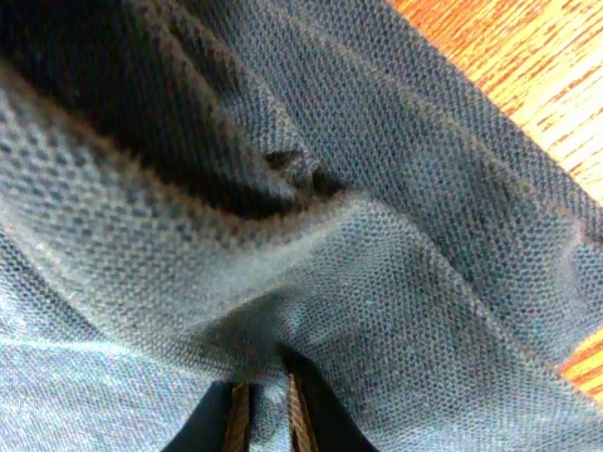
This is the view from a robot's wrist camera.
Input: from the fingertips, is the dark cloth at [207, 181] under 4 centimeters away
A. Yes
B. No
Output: B.
